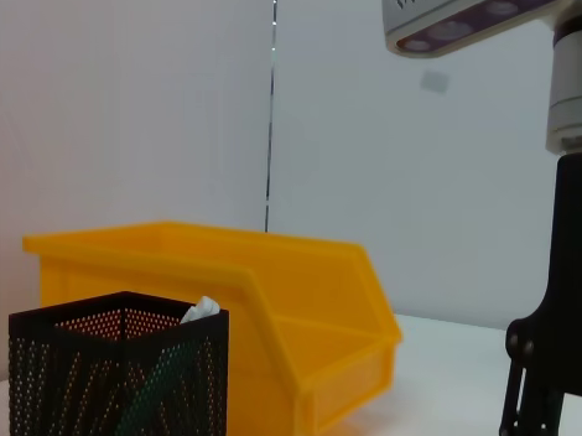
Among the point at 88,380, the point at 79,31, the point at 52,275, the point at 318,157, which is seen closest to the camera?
the point at 88,380

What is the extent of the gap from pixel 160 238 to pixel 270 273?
0.104 metres

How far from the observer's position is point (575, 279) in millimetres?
253

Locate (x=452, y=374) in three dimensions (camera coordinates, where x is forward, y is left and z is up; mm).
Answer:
(637, -137, -134)

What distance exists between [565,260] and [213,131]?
592 mm

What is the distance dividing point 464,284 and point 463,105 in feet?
0.641

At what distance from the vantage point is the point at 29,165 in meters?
0.600

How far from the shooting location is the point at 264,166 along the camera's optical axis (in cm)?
91.2

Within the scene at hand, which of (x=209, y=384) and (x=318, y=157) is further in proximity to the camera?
(x=318, y=157)

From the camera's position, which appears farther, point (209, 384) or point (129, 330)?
point (129, 330)

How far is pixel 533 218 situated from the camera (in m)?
0.792

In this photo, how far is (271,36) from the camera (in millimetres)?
897

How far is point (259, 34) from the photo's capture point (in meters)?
0.873

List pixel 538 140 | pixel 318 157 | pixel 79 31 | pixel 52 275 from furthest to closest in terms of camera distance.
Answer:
1. pixel 318 157
2. pixel 538 140
3. pixel 79 31
4. pixel 52 275

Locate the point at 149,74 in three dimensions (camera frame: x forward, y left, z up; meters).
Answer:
(0.715, 0.132, 0.134)

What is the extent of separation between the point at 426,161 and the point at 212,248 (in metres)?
0.340

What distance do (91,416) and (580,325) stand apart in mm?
198

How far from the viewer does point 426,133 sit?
83.3 cm

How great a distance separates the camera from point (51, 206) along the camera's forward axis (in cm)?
62.4

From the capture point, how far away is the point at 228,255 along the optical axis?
22.62 inches

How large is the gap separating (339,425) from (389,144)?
1.358ft

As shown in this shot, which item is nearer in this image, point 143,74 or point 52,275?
point 52,275

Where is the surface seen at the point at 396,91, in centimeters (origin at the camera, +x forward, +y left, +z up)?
(84.3, -11.8, 14.2)
